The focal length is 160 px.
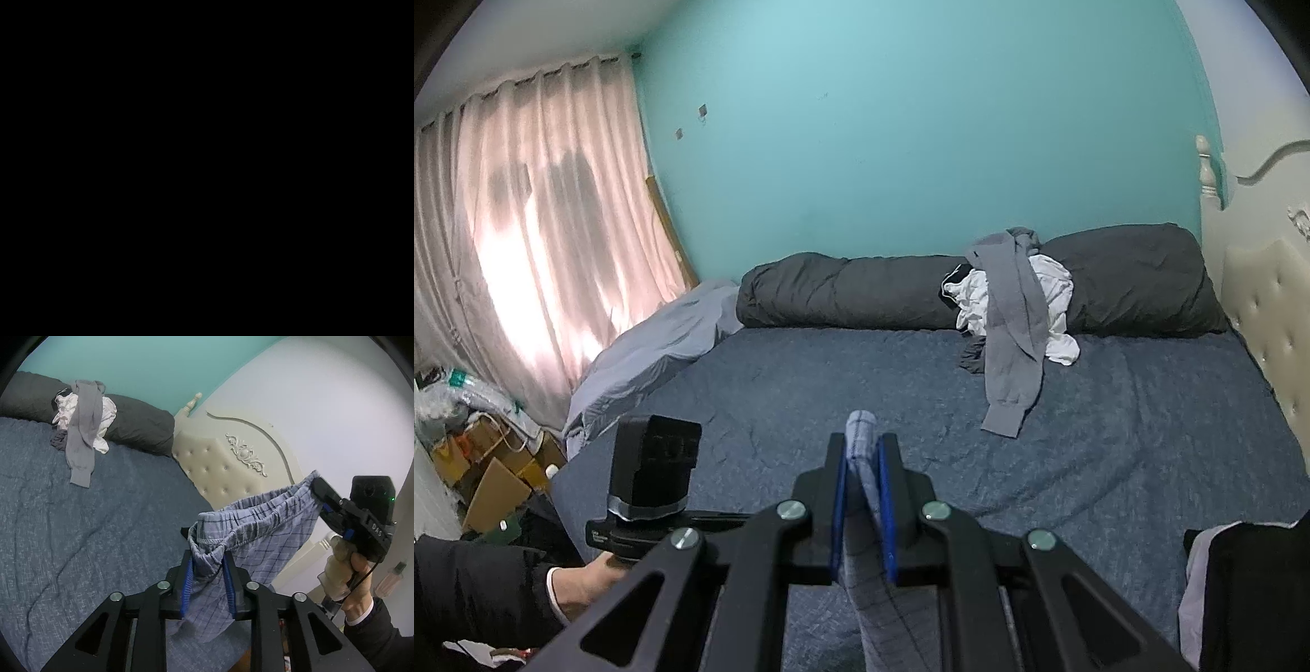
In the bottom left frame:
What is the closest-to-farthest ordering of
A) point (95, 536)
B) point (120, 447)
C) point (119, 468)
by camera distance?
point (95, 536) → point (119, 468) → point (120, 447)

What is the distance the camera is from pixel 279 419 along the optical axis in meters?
0.80

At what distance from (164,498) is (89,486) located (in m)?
0.37

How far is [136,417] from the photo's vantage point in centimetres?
74.2

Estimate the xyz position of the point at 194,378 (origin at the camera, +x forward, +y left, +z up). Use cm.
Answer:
(93.8, 11.3, 105.9)

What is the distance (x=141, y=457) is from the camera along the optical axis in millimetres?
851

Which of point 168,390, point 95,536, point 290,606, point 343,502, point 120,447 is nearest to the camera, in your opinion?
point 290,606

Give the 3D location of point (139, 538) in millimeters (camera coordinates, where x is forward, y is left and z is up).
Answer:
(471, 219, -83)

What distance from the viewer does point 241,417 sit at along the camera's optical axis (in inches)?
34.50

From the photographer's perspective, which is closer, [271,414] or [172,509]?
[172,509]

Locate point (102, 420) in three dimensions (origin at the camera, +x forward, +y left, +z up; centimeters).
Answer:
(58.5, 53.8, 47.0)

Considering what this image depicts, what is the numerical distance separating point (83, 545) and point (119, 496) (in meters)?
0.27

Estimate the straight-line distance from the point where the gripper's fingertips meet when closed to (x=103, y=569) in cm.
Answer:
33.1

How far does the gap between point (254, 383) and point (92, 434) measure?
3.841 feet

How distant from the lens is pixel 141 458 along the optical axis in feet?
2.75

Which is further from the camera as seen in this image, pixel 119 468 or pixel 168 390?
pixel 168 390

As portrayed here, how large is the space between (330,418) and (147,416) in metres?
1.12

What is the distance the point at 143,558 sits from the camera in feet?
1.42

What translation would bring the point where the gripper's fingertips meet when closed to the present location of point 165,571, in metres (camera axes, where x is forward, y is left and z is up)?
(0.322, 0.129, -0.146)

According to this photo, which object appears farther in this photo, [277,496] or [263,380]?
[263,380]

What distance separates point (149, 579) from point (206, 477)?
0.74 meters

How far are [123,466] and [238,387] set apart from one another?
42.04 inches

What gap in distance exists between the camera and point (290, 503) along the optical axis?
134 millimetres

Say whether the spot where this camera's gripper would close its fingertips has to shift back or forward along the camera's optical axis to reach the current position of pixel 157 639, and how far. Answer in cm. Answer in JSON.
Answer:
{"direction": "back", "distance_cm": 8.8}

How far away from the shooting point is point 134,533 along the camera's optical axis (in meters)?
0.47

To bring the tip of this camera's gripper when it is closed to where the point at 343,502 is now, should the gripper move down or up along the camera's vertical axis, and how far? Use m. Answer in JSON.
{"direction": "up", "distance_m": 0.046}

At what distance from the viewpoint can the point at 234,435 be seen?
91.1 cm
